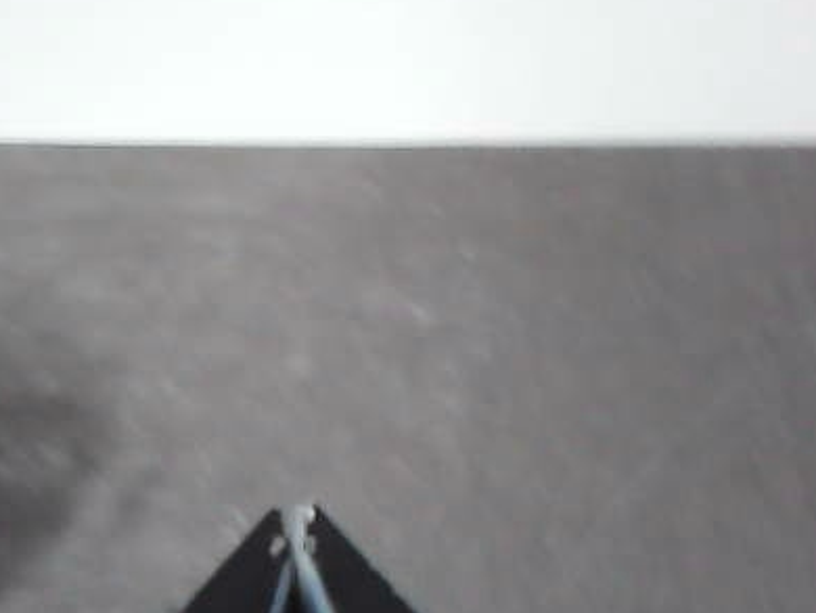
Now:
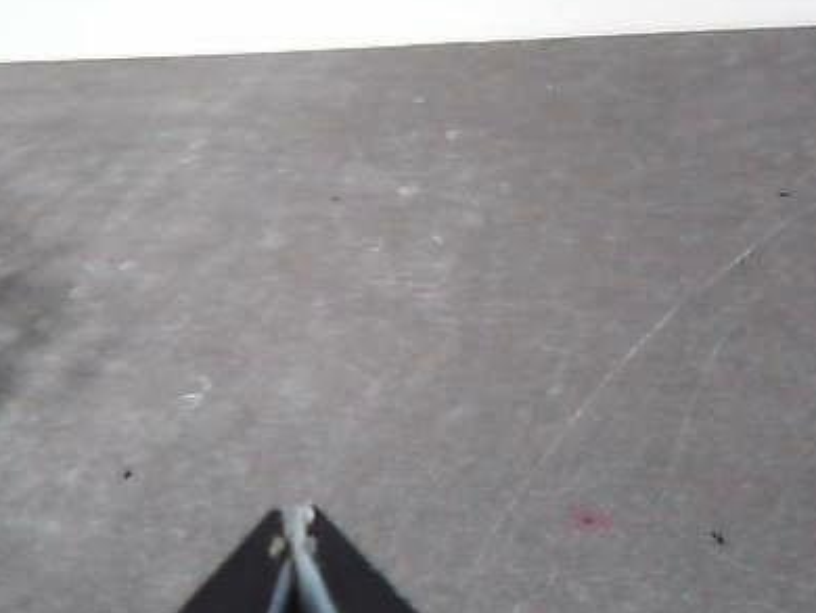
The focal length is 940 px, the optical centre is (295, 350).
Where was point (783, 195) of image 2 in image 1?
[769, 339]
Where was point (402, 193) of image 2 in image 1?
[420, 317]
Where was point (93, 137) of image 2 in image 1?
[132, 238]
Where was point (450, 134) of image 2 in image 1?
[466, 252]
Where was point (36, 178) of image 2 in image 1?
[81, 284]
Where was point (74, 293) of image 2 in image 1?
[121, 416]
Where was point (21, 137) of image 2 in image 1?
[66, 235]
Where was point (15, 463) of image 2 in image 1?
[74, 598]
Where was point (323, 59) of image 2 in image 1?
[346, 156]
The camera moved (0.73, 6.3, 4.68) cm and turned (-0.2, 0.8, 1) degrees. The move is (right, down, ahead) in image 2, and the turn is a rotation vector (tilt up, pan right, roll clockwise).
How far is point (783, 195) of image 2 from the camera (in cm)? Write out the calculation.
In image 1: (769, 339)
Lens distortion: small
Corrected for the turn = (769, 339) rotated by (0.2, -0.8, -1) degrees = (752, 328)
Shift in y = 328 - 195 = 133 px
Pixels from centre = 328 - 350 = -22 px
Depth = (focal length × move down - pixels from centre × move ahead) / shift = (940 × 6.3 - (-22) × 4.68) / 133 = (5922 - (-102.96)) / 133 = 6024.96 / 133 = 45.3 cm
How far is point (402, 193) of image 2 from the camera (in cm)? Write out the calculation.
In image 1: (420, 317)
Lens distortion: small
Corrected for the turn = (420, 317) rotated by (0.2, -0.8, -1) degrees = (406, 312)
Shift in y = 312 - 193 = 119 px
Pixels from centre = 312 - 350 = -38 px
Depth = (focal length × move down - pixels from centre × move ahead) / shift = (940 × 6.3 - (-38) × 4.68) / 119 = (5922 - (-177.84)) / 119 = 6099.84 / 119 = 51.3 cm
